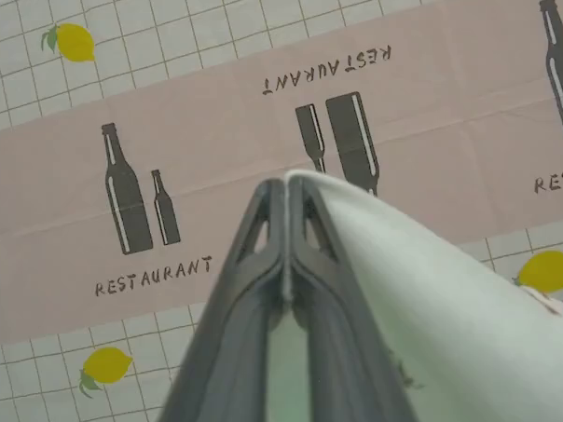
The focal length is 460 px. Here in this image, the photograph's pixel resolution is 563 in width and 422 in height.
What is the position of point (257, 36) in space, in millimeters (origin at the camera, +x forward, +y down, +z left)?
(598, -236, 33)

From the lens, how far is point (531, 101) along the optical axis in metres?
0.569

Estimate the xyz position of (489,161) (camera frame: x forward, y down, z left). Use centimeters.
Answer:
(58.2, -6.3, -26.1)

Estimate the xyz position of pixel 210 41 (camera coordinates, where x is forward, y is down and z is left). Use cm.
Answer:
(60.5, -23.3, 9.9)

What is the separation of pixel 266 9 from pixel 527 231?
44.1cm

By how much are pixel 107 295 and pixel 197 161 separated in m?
0.231

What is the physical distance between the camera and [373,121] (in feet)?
1.946

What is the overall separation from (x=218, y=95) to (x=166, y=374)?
394 millimetres

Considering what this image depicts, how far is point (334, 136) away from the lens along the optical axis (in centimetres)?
60.0

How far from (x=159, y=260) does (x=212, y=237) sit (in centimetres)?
8.3

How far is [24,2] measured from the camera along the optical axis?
629 mm

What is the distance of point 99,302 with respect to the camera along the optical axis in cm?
65.8

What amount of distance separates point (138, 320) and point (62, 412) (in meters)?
0.184

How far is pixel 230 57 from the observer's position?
1.983ft

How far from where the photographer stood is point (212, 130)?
61.7cm

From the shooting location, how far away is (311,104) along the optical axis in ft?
1.967

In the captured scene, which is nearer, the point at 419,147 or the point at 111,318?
the point at 419,147

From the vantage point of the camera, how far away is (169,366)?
2.141 feet

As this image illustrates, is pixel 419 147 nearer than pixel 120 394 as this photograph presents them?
Yes

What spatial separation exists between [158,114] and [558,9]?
1.761 ft
